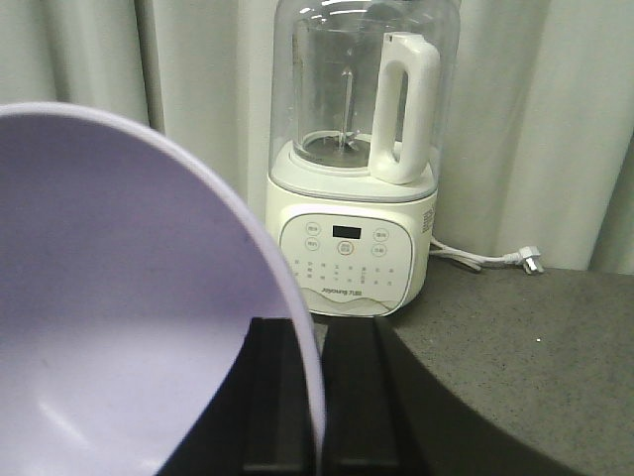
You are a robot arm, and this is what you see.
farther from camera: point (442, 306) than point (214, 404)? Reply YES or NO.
YES
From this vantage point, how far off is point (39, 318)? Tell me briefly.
About 15 cm.
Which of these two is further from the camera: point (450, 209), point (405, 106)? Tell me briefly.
Farther: point (450, 209)
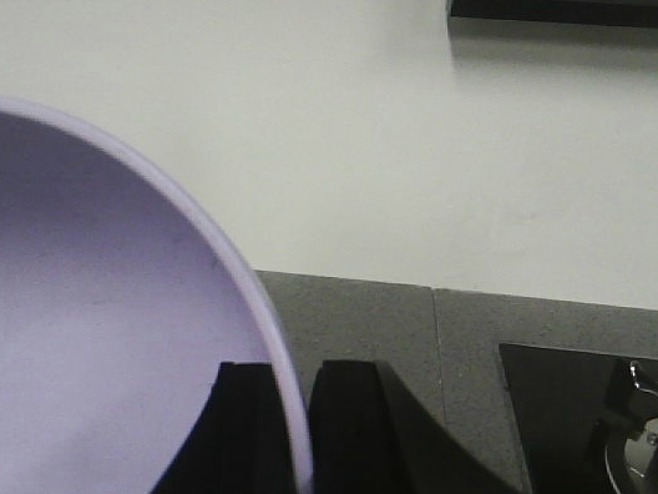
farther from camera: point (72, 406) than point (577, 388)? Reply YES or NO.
NO
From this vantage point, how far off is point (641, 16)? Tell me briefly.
About 53 cm.
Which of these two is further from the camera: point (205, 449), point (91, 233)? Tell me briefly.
Farther: point (91, 233)
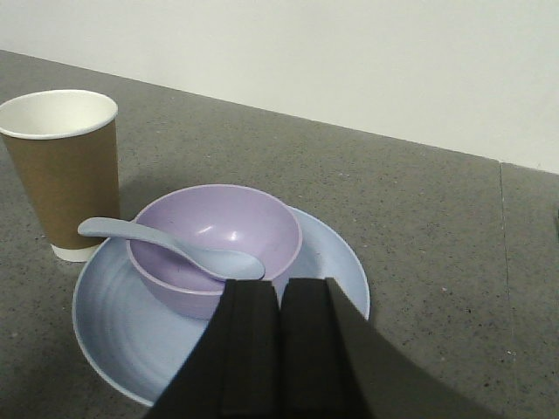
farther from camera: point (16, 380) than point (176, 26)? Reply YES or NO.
NO
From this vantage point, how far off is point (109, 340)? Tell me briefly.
About 30 cm.
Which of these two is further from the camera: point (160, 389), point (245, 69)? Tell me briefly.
Farther: point (245, 69)
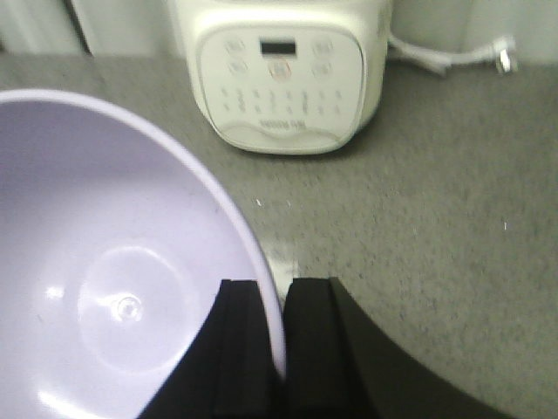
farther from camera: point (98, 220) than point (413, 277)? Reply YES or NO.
NO
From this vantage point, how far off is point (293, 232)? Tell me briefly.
About 40 cm.
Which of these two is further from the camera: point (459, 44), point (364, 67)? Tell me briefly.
Farther: point (459, 44)
